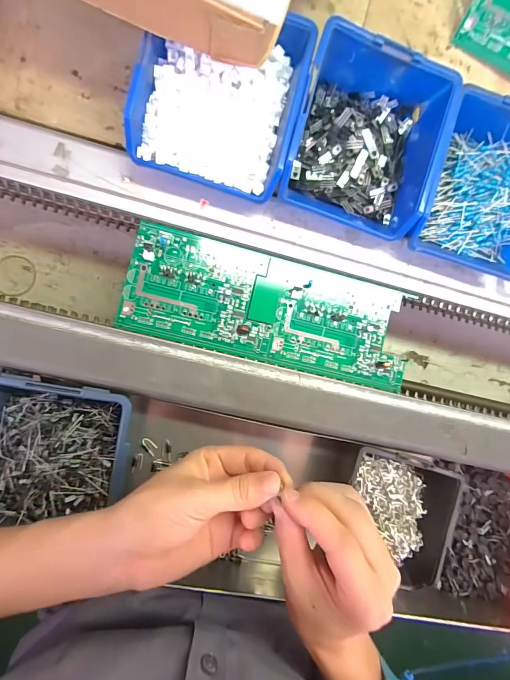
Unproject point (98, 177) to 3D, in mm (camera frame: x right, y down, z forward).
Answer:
(-129, -134, 290)

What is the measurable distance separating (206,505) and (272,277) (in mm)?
198

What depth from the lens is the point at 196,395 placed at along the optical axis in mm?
298

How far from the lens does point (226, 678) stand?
21.0cm

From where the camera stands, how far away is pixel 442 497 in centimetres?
34.3

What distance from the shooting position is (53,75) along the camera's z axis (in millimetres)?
297

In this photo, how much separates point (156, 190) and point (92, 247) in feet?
0.47

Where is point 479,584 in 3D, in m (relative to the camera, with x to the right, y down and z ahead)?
(0.242, 0.264, 0.379)

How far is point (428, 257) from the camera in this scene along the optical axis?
32.6 centimetres

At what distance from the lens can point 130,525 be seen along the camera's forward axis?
0.20 m

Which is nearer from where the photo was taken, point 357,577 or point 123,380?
point 357,577

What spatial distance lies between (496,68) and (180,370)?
0.42 metres

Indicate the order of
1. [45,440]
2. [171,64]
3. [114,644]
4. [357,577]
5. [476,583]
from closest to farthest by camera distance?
[357,577] → [114,644] → [171,64] → [45,440] → [476,583]

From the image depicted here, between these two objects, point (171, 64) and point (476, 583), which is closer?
point (171, 64)

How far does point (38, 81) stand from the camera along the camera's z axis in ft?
0.97

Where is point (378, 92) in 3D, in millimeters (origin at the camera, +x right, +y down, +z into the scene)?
(108, -216, 308)

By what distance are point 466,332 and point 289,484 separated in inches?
14.30

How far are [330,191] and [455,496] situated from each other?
0.995 feet

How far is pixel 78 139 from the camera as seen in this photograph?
290mm

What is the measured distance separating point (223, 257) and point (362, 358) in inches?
6.30

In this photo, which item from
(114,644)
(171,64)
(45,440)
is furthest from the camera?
(45,440)

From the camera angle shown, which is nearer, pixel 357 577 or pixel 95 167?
pixel 357 577

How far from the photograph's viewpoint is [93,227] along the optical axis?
402 mm
